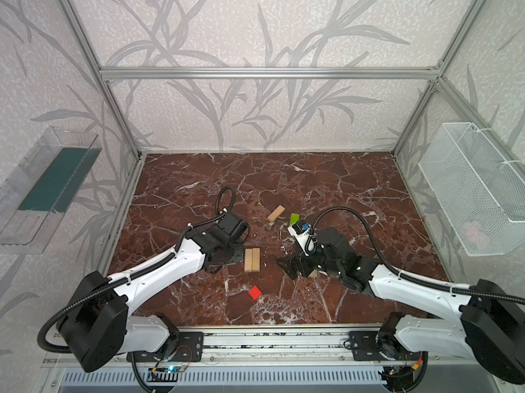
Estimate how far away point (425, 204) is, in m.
1.095
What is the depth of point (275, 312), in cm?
81.3
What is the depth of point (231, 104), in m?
1.099
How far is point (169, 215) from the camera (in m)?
1.033
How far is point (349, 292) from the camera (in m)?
0.850
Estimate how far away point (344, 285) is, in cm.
63.4
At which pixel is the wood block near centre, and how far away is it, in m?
(256, 253), 0.923 m
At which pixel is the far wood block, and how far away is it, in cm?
(277, 211), 103.3 cm
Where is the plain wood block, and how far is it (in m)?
(248, 254), 0.917 m
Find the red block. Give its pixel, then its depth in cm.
(255, 292), 84.4 cm
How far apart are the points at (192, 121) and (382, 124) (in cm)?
81.8
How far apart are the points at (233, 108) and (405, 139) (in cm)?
76.5
